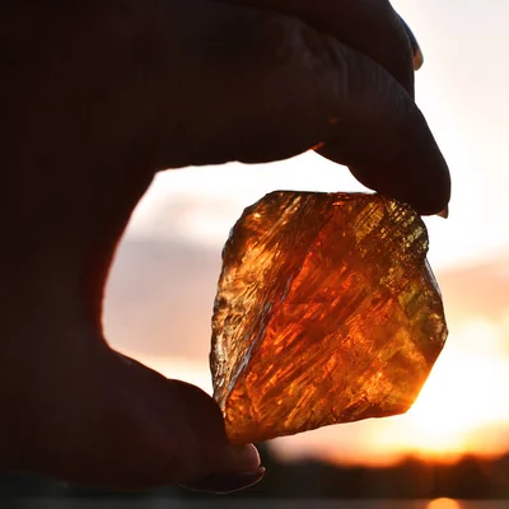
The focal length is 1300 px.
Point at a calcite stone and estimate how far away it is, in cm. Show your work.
Location: (322, 313)
Edges: (246, 440), (391, 201)
Apparent span = √((391 - 246)² + (440 - 201)²) = 280 px
Real span ≈ 4.9 cm
Distance from the camera = focal length × real span / apparent span = 1300 × 4.9 / 280 = 22.8 cm
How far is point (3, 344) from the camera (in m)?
0.176
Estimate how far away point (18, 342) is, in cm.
17.8
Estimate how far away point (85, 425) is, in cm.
18.4
